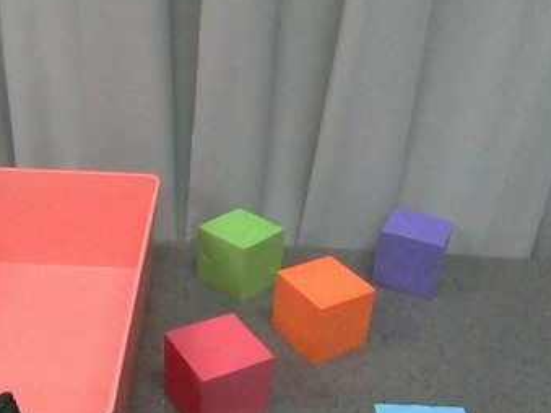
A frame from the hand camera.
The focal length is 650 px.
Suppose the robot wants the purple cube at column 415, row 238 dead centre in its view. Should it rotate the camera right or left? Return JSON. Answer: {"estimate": "right"}
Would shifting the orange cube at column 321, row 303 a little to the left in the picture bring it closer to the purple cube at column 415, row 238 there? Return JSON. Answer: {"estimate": "no"}
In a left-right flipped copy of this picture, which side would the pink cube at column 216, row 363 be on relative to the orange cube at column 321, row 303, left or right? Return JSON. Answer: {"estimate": "right"}
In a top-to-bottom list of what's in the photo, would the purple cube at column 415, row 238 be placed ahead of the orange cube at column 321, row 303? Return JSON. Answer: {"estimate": "yes"}
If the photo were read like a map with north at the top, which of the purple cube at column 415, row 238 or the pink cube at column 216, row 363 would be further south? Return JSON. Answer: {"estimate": "the pink cube"}
